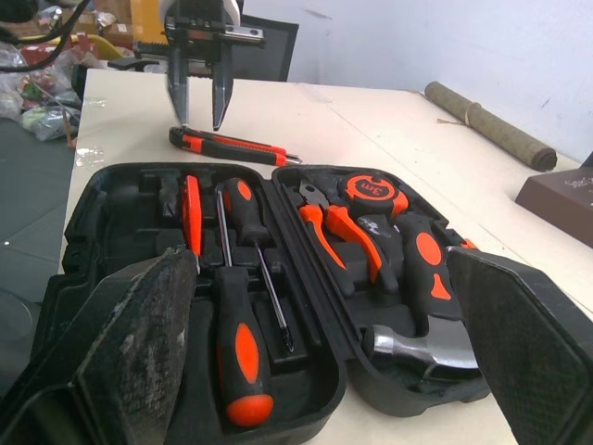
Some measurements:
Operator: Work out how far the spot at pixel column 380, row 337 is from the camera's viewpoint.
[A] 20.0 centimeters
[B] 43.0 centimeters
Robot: A
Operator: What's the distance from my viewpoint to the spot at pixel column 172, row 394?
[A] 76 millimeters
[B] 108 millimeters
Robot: A
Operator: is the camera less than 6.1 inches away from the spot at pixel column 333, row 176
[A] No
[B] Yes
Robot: A
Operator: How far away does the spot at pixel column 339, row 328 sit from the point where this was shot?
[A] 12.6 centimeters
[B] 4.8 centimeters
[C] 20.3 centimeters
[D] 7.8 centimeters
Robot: C
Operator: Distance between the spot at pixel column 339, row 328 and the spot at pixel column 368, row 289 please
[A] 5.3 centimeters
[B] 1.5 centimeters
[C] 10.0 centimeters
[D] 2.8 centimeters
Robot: A
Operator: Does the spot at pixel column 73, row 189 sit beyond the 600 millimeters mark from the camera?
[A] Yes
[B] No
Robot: B
